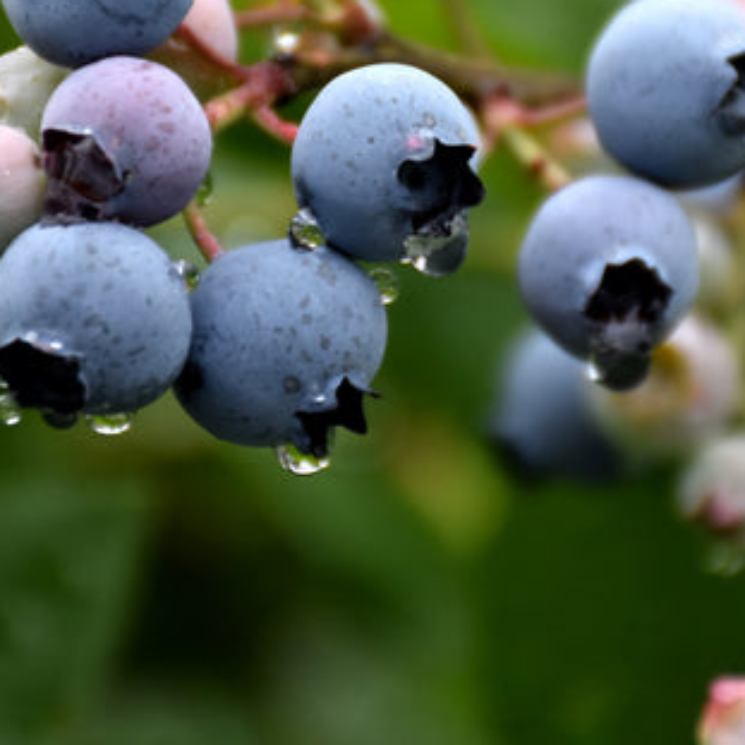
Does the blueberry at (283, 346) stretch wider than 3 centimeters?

nope

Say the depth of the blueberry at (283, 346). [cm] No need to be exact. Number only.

17

